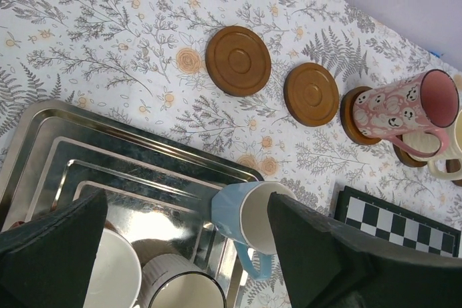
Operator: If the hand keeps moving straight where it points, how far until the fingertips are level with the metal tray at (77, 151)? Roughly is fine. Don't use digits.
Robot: One hundred sixty-three millimetres
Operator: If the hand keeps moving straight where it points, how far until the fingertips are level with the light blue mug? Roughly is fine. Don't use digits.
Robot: Seventy-three millimetres
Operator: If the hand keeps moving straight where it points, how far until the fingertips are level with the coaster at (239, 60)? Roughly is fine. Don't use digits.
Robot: Three hundred twenty-six millimetres
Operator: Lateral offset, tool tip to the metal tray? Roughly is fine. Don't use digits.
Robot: Left: one hundred forty-four millimetres
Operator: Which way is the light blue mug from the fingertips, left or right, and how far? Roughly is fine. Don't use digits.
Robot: Right: fifty-six millimetres
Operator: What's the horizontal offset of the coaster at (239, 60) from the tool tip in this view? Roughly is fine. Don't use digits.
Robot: Right: seventy-five millimetres
